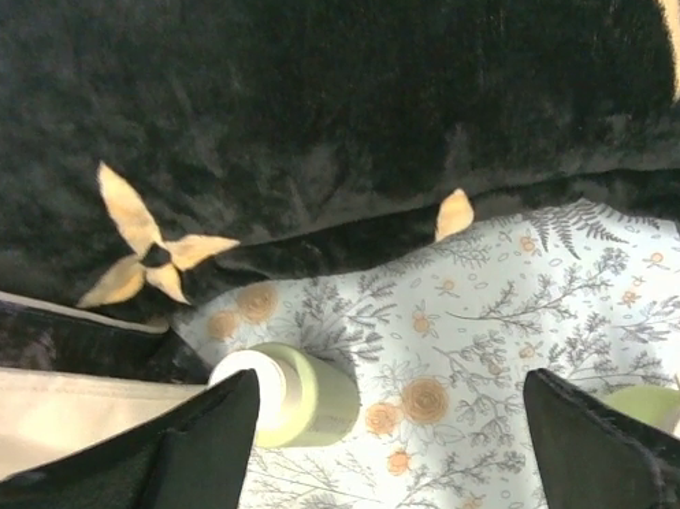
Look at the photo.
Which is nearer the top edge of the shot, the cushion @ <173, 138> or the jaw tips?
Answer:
The cushion @ <173, 138>
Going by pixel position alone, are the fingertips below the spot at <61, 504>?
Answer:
No
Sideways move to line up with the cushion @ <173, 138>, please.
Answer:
Left by 0.135 m
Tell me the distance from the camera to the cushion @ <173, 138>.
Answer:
0.324 m
